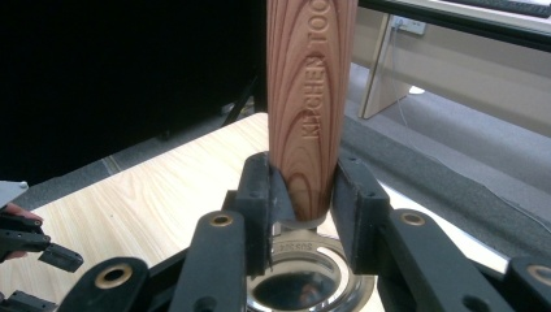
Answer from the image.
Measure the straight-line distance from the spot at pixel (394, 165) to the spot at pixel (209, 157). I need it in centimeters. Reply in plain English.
~126.5 centimetres

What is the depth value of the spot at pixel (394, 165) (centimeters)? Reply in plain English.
Approximately 154.7 centimetres.

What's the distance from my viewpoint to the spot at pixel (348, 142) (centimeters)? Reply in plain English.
I'd say 169.6 centimetres.

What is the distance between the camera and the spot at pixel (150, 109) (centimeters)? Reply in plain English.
Roughly 117.2 centimetres from the viewpoint.

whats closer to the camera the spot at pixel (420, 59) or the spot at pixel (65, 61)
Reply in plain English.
The spot at pixel (65, 61) is closer to the camera.

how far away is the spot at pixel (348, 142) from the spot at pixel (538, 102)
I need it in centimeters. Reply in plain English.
~85.6 centimetres

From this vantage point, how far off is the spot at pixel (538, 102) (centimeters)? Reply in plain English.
Depth: 119.5 centimetres.

